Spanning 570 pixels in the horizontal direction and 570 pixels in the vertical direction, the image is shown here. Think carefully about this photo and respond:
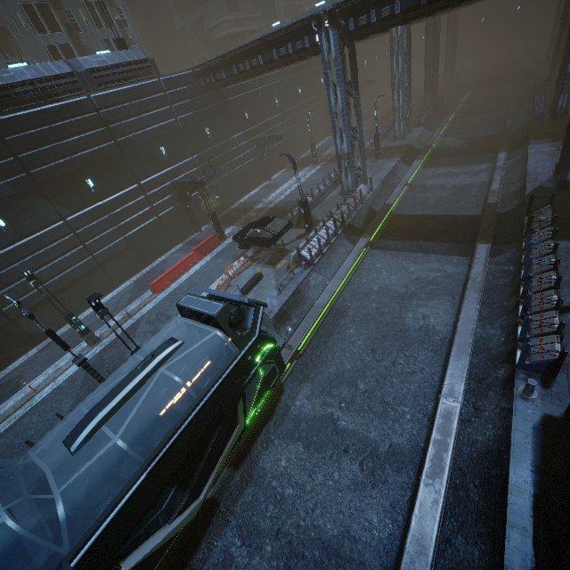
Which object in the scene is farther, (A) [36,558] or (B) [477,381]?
(B) [477,381]

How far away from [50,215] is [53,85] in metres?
8.16

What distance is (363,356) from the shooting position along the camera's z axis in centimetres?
1287

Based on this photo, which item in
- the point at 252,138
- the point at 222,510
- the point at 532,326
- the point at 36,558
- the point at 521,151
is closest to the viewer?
the point at 36,558

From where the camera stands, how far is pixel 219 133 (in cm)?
2830

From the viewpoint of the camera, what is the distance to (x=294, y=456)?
33.9 ft

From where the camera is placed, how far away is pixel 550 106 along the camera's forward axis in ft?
89.0

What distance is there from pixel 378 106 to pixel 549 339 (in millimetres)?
57687

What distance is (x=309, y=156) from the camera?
38.6 metres

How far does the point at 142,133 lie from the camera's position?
2214 cm

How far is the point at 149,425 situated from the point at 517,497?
10.0 m

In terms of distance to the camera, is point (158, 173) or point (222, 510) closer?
point (222, 510)

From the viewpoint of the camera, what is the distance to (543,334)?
9.66 meters

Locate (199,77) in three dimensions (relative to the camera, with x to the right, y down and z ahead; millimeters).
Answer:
(-7511, -18174, 24906)

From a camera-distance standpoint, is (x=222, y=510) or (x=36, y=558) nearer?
(x=36, y=558)

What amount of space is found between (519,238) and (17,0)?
43.7m

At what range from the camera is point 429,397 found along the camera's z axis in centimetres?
1070

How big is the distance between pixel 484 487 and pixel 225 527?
25.9 feet

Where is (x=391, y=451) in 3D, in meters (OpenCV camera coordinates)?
(3.60, 5.65, 9.64)

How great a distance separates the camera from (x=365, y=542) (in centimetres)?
805

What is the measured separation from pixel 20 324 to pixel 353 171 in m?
25.6

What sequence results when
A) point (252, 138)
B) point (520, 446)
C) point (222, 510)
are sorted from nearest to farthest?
point (520, 446), point (222, 510), point (252, 138)

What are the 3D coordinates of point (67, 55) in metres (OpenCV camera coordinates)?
(-21.99, -23.16, 28.78)
